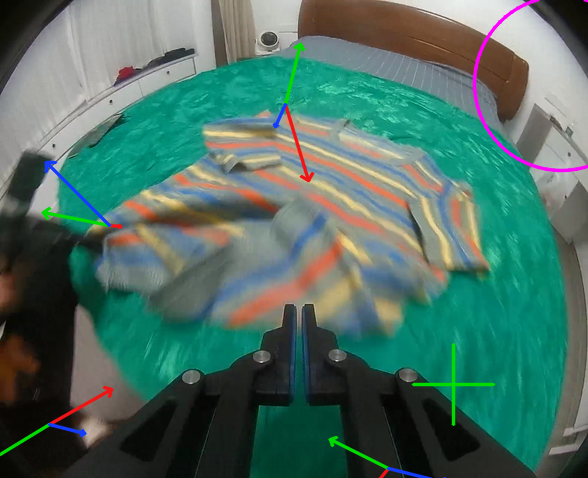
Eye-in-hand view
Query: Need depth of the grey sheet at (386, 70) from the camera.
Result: The camera sees the grey sheet at (386, 70) at a depth of 859 mm.
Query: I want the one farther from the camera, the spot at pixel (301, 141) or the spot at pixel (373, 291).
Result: In this photo, of the spot at pixel (301, 141) and the spot at pixel (373, 291), the more distant one is the spot at pixel (301, 141).
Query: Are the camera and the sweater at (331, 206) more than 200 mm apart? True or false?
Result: true
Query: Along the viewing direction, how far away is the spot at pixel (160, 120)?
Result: By my estimate, the spot at pixel (160, 120) is 441 mm from the camera.
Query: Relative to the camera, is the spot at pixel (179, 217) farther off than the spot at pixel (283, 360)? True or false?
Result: true
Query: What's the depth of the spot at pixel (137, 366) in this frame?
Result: The spot at pixel (137, 366) lies at roughly 160 mm from the camera.
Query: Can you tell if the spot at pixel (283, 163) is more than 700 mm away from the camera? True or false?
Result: false
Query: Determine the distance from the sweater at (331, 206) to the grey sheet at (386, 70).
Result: The 3D distance between the sweater at (331, 206) and the grey sheet at (386, 70) comes to 1202 mm.
